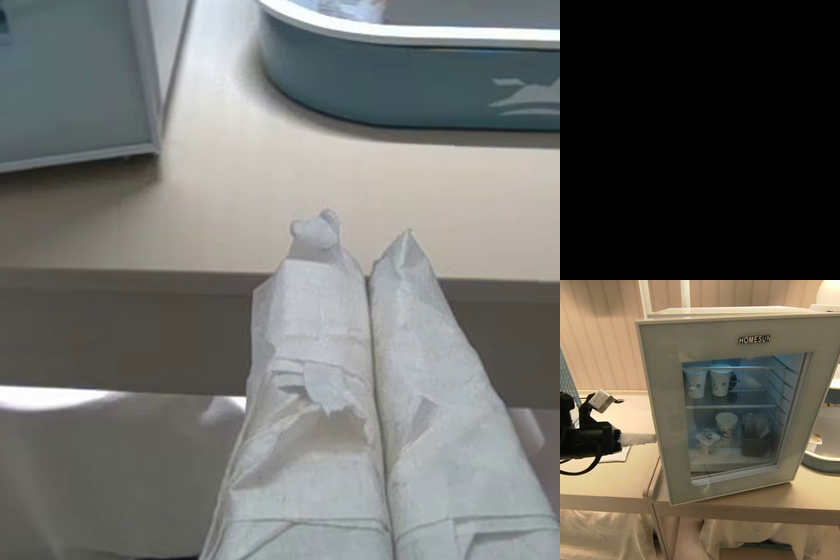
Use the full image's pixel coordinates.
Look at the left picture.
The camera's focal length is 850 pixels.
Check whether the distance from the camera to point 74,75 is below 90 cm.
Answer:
yes
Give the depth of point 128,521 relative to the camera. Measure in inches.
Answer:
29.2 in
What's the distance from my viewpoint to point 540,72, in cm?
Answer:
46.8 cm
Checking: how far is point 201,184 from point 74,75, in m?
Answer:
0.084 m
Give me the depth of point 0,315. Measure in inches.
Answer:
17.6 in
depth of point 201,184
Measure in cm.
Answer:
46.5 cm
